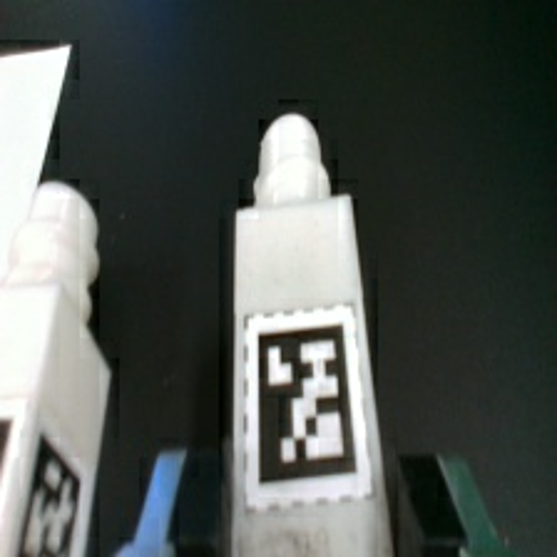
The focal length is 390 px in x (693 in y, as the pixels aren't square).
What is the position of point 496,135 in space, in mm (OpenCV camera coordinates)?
(81, -30, 150)

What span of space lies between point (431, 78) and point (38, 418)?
15.3cm

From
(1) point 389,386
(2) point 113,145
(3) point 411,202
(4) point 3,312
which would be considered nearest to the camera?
(4) point 3,312

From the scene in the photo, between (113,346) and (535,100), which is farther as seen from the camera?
(535,100)

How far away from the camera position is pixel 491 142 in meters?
0.149

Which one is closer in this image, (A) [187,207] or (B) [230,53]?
(A) [187,207]

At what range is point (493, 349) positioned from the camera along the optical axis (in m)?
0.121

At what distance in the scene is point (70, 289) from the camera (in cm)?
11.4

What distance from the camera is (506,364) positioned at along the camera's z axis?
0.119 m

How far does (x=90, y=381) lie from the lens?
113 mm

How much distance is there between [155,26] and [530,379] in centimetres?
17.6

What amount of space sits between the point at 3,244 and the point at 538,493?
18.4 centimetres

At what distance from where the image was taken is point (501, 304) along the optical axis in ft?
0.412

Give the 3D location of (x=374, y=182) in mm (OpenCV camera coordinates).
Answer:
(34, -19, 147)

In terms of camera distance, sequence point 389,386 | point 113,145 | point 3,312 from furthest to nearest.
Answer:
point 113,145, point 389,386, point 3,312

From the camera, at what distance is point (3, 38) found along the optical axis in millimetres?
197

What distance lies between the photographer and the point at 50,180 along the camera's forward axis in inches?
6.28

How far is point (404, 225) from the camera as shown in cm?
13.9

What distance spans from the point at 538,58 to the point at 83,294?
17.9 cm

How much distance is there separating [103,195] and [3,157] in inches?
1.95

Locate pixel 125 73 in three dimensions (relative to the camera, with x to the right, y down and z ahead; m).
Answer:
(-0.071, -0.051, 0.180)

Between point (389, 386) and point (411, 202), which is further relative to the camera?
point (411, 202)

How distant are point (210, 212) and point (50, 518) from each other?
0.076 metres
